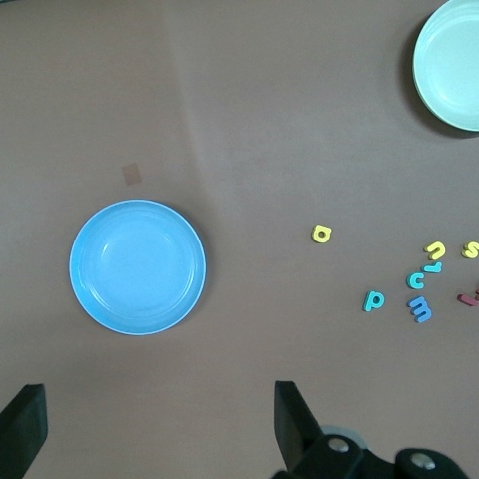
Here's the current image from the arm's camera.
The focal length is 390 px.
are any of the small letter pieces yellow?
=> Yes, some of the letters are yellow.
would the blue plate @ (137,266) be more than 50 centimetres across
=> no
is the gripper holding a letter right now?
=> No, the gripper isn't holding any letter.
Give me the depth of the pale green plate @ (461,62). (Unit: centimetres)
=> 56.6
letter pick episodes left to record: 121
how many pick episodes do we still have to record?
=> 121 episodes
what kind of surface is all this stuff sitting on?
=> a plain grey-brown flat surface
